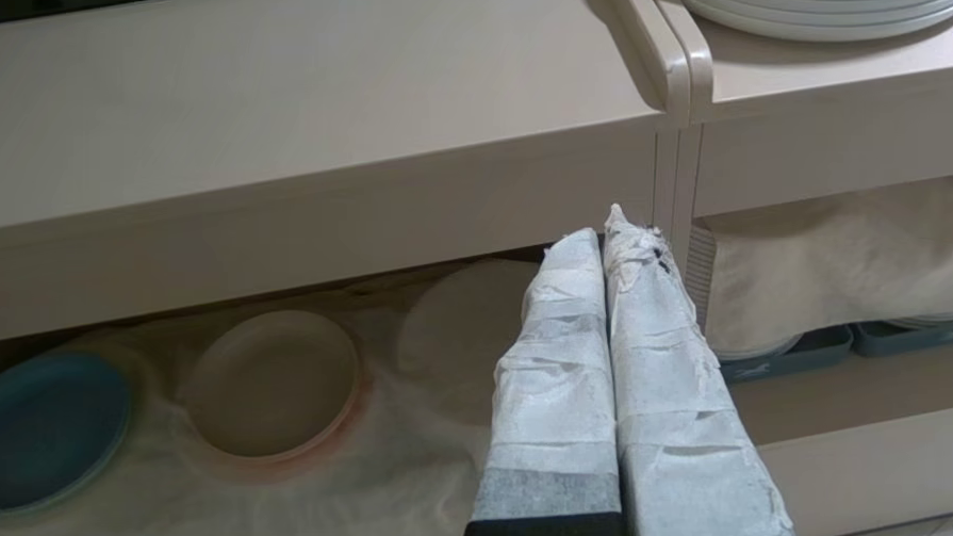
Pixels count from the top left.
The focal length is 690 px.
I'm curious how wide the beige-pink plate at (272, 382) is. Use millimetres. Roughly is fine.
192 millimeters

How far is the blue plate at (32, 431) from me, looking through this camera? Use millimetres. Roughly is fine.
778 millimeters

Estimate the camera's range to the beige-pink plate at (272, 382). Use millimetres. Roughly is fine.
802 millimeters

